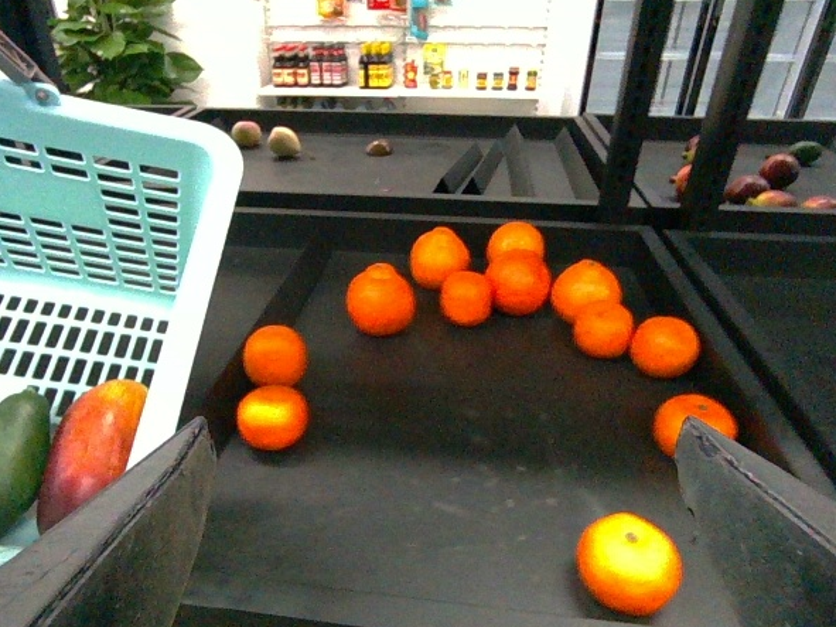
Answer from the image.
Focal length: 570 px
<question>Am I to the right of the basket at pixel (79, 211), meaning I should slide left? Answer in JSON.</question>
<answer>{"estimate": true}</answer>
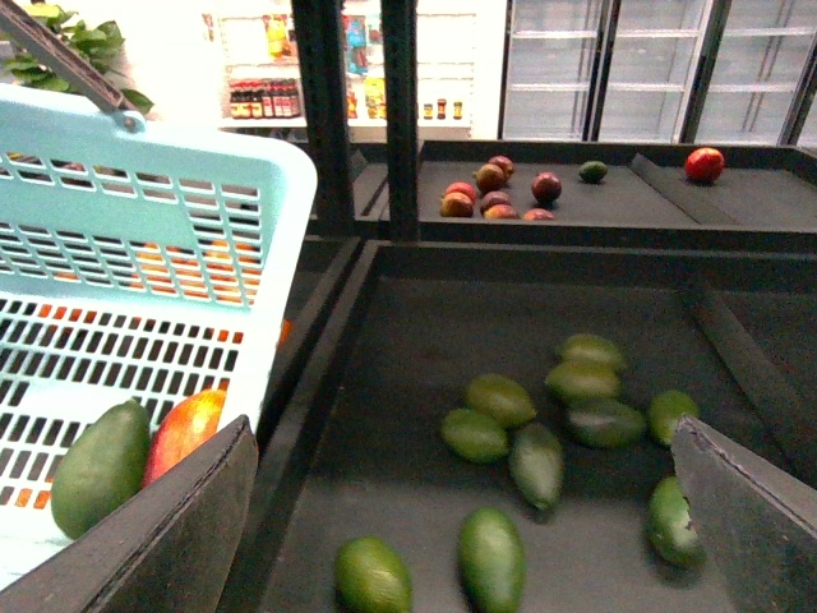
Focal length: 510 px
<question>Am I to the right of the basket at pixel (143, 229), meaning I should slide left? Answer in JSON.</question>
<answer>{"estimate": true}</answer>
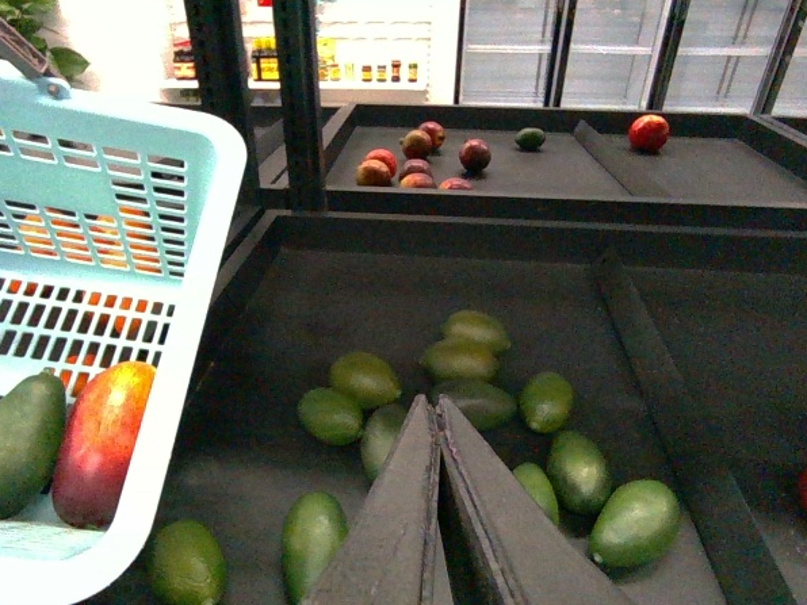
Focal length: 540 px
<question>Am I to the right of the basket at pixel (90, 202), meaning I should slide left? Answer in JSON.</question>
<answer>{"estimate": true}</answer>
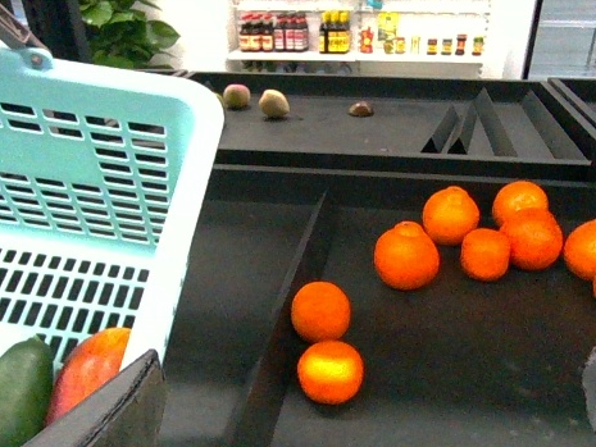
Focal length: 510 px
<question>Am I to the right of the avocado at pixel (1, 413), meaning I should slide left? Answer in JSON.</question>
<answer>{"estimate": true}</answer>
